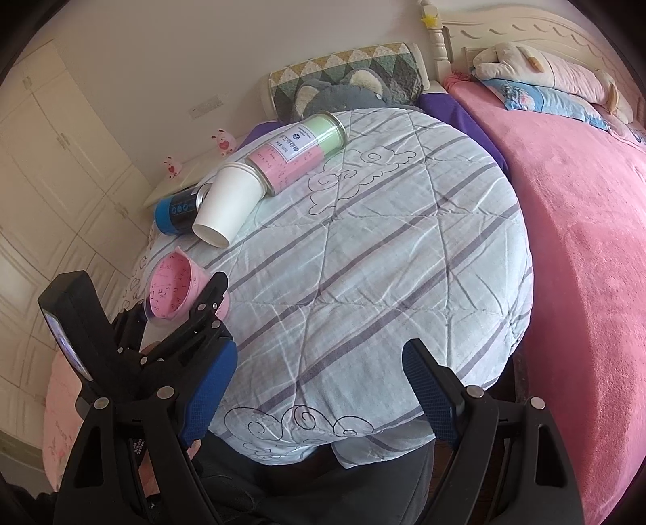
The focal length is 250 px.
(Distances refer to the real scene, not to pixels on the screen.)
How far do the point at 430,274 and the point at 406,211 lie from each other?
0.077 meters

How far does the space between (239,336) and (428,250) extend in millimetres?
184

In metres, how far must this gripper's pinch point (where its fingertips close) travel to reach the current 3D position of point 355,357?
0.051

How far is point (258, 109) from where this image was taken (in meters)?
1.165

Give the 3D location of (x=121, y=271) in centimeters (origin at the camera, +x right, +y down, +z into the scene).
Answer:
(-153.7, -4.5, 150.6)

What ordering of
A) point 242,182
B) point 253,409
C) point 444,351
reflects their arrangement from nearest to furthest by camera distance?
1. point 444,351
2. point 253,409
3. point 242,182

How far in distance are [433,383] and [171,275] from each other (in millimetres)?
216

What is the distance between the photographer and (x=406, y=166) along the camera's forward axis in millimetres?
270

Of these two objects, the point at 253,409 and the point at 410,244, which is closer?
the point at 253,409

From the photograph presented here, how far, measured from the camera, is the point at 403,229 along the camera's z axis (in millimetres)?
218

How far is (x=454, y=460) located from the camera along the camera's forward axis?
0.044m

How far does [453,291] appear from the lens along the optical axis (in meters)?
0.169

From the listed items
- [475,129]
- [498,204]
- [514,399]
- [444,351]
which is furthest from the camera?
[475,129]

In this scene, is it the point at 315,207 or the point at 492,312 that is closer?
the point at 492,312

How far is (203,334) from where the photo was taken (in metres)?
0.152

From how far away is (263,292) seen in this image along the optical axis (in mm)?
235

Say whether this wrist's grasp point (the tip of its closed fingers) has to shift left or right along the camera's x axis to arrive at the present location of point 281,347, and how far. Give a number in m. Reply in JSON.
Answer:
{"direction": "left", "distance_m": 0.031}

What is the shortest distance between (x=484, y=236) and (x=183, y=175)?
1670 mm

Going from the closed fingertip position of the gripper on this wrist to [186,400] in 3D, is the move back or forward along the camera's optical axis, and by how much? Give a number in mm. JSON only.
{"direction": "back", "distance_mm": 63}

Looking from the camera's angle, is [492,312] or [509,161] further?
[509,161]

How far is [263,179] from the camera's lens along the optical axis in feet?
0.948

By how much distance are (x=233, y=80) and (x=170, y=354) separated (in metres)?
1.476

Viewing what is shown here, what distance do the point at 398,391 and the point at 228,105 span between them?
5.202 ft

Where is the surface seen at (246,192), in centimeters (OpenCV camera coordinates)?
(-8.7, -10.3, 28.5)

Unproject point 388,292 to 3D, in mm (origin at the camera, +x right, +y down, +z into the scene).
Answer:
(54, 12, 188)

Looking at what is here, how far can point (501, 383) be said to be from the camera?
0.475 m

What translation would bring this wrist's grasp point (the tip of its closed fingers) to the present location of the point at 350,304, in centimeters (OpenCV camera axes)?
(2.4, -1.5, 6.5)
